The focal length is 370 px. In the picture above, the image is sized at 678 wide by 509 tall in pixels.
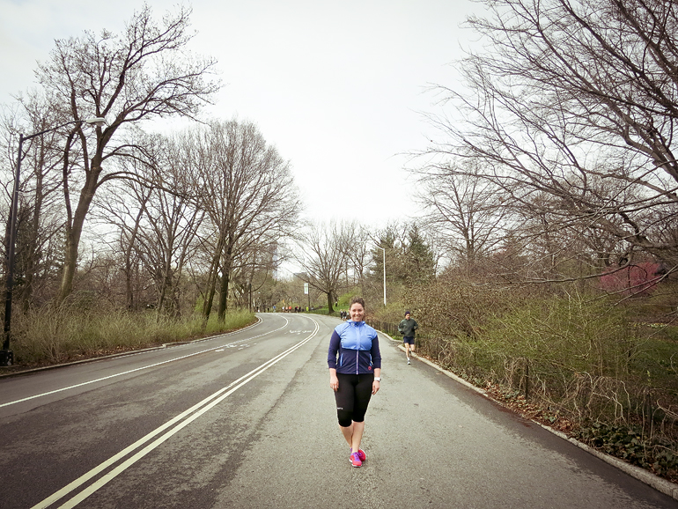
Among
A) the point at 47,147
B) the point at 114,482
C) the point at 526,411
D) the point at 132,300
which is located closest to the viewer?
the point at 114,482

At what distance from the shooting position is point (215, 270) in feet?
91.7

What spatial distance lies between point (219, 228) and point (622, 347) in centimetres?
2567

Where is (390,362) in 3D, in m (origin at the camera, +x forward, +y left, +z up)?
(13.43, -1.88, -3.93)

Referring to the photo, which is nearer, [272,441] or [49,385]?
[272,441]

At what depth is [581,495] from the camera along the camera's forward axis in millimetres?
3562

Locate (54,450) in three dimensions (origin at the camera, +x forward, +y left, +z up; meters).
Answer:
(4.43, 3.42, -2.35)

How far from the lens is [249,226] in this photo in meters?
30.4

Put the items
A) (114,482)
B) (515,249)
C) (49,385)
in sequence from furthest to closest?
(49,385) → (515,249) → (114,482)

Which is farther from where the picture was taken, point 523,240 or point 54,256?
point 54,256

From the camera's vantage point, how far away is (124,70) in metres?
16.2

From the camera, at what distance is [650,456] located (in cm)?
423

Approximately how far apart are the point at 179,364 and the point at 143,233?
18503 millimetres

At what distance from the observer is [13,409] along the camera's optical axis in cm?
639

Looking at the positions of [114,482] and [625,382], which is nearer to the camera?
[114,482]

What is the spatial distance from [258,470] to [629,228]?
5.79 m

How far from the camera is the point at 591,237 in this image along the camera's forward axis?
486 centimetres

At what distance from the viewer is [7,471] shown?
380 cm

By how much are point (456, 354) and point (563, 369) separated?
15.4 ft

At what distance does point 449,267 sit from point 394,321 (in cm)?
1138

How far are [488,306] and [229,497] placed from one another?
33.6 ft

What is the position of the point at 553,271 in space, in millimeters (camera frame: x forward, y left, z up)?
(5512, -3204, -257)

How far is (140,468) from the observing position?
13.0ft
